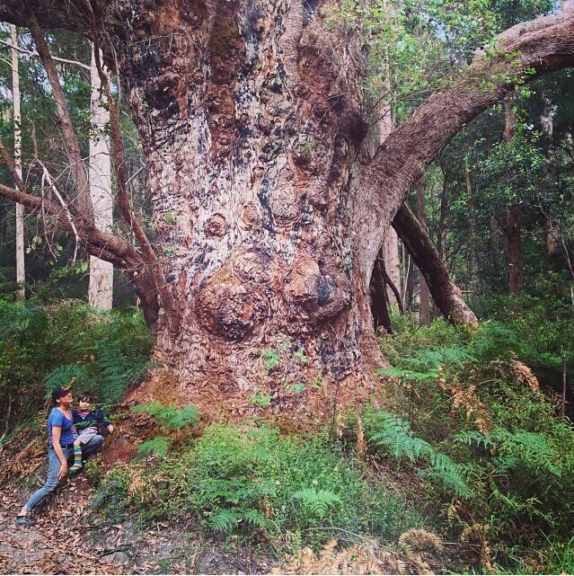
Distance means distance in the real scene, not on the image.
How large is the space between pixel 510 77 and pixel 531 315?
3.57m

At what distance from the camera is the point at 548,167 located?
41.4 feet

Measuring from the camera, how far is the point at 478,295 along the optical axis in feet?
55.5

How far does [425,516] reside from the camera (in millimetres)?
3707

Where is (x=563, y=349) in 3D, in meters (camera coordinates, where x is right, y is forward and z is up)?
(3.10, 5.57, -0.69)

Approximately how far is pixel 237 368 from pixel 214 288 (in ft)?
2.58

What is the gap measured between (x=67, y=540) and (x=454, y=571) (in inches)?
109

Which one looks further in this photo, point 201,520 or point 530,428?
point 530,428

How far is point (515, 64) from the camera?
5805 millimetres

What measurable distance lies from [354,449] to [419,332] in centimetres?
431

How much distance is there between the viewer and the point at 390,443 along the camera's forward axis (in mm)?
3764

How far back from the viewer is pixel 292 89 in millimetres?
5031

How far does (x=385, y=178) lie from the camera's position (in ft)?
20.0

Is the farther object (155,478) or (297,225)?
(297,225)

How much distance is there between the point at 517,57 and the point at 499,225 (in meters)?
9.59

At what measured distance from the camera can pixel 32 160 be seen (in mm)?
4570

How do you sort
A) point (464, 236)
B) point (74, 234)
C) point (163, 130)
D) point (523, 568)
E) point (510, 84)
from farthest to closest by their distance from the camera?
point (464, 236)
point (510, 84)
point (163, 130)
point (74, 234)
point (523, 568)

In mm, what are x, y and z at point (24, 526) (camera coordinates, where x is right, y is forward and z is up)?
(-2068, 3914, -1877)

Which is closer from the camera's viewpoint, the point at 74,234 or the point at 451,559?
the point at 451,559

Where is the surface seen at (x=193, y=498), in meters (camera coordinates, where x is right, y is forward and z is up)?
(-0.67, 3.56, -1.51)

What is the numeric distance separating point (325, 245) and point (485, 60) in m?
3.24

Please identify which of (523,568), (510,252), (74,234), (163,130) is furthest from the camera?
(510,252)

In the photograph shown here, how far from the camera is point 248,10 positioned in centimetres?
504
